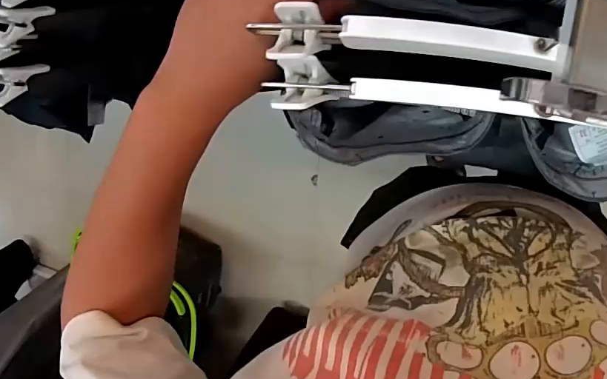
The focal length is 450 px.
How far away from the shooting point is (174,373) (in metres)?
0.292

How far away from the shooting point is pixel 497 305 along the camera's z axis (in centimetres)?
25.0

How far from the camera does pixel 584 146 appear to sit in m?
0.337

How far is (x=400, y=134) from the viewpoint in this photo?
0.391m
